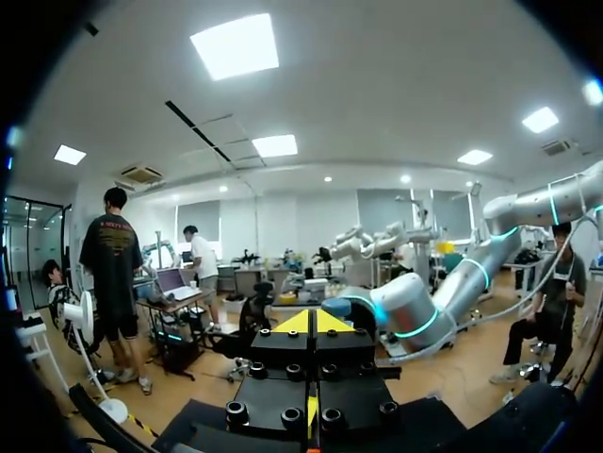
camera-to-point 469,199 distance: 450 cm
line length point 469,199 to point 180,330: 713 cm
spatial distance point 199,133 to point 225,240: 317 cm
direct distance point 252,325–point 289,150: 245 cm
